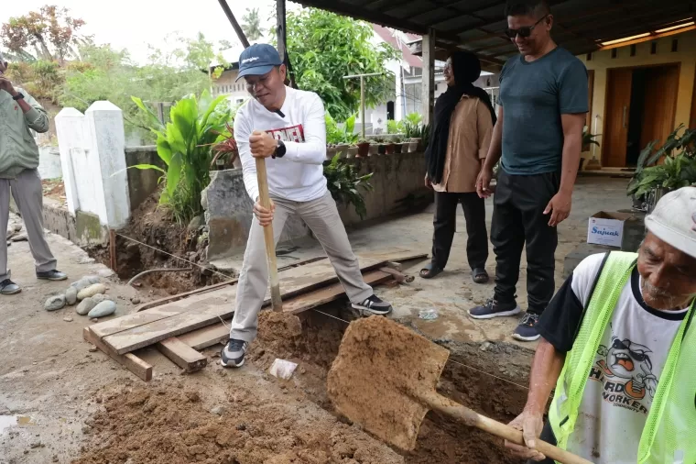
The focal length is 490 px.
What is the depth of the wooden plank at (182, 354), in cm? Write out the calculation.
Edges: (160, 341), (203, 368)
True size ≈ 30.3 cm
Apparent size = sqrt((203 - 160)^2 + (368 - 341)^2) = 51 px
Depth = focal length * true size / apparent size = 490 * 30.3 / 51 = 291.1 cm
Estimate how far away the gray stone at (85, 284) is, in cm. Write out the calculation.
Edges: (72, 287), (97, 276)
True size ≈ 25.2 cm
Apparent size = sqrt((97 - 72)^2 + (287 - 276)^2) = 27 px
Depth = focal length * true size / apparent size = 490 * 25.2 / 27 = 457.3 cm
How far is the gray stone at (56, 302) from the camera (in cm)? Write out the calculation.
Edges: (44, 305), (65, 300)
True size ≈ 18.5 cm
Apparent size = sqrt((65 - 44)^2 + (305 - 300)^2) = 22 px
Depth = focal length * true size / apparent size = 490 * 18.5 / 22 = 412.0 cm
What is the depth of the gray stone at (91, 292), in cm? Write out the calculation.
Edges: (76, 295), (106, 286)
True size ≈ 26.6 cm
Apparent size = sqrt((106 - 76)^2 + (295 - 286)^2) = 31 px
Depth = focal length * true size / apparent size = 490 * 26.6 / 31 = 420.5 cm
